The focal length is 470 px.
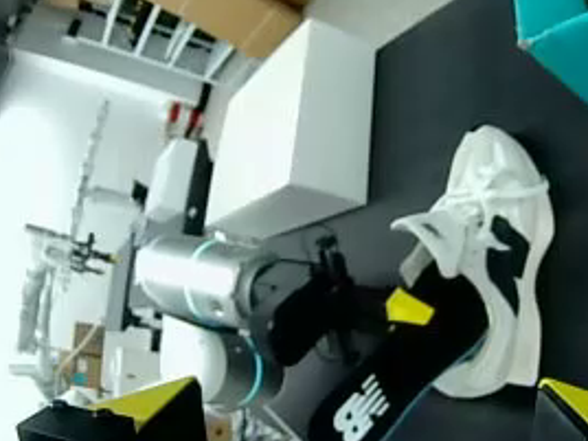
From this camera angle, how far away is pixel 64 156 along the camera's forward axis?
4.44m

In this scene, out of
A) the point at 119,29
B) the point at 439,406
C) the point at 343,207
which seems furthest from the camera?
the point at 119,29

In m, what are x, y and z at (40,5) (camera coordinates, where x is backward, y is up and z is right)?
(-4.367, 2.409, -3.015)

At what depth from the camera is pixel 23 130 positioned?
427.2cm

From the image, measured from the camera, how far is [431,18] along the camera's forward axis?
681 millimetres

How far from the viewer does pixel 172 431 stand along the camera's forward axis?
0.318 ft

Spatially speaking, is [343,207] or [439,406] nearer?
[439,406]

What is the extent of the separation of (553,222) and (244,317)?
0.34 m

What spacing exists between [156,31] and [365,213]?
472.8 cm

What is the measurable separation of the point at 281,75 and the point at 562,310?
597mm

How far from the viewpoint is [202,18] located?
3541 millimetres

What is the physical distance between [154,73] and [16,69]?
1646 mm

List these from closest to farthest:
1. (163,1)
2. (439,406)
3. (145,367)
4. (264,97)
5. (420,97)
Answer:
(439,406)
(420,97)
(264,97)
(163,1)
(145,367)

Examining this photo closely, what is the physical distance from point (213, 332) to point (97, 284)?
159.27 inches

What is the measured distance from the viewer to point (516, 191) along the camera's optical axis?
414 mm

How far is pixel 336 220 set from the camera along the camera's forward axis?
0.79 meters

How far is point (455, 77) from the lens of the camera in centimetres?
60.2

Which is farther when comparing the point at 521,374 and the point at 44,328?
the point at 44,328

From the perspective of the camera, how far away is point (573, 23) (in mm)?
267

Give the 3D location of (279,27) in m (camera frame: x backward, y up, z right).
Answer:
(-3.449, 1.515, -0.149)

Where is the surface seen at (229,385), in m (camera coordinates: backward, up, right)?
(-0.526, -0.194, -0.081)

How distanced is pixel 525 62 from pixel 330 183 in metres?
0.33

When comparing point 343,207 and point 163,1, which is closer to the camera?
point 343,207
